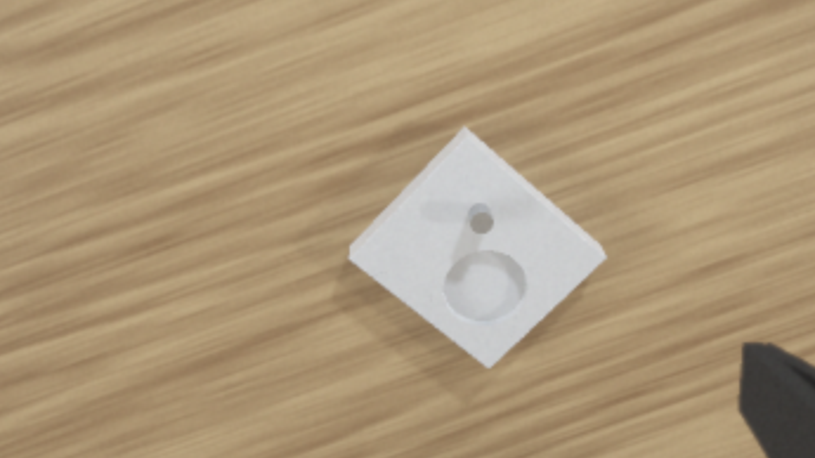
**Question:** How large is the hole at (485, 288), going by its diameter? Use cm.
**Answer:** 2.8 centimeters

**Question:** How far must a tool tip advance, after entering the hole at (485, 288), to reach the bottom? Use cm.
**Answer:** 0.3 centimeters

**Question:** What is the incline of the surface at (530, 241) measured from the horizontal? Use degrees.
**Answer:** 0°

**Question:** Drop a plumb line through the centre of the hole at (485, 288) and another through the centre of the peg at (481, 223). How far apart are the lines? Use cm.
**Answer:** 2.7 centimeters

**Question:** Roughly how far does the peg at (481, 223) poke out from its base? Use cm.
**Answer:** 0.8 centimeters

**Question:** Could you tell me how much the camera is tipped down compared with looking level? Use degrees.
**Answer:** 66°

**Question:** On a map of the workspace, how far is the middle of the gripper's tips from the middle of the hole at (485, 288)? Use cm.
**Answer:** 8.6 centimeters

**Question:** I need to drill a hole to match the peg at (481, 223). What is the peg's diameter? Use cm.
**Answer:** 0.7 centimeters

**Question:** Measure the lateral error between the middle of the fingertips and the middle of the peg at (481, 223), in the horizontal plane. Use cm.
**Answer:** 6.1 centimeters

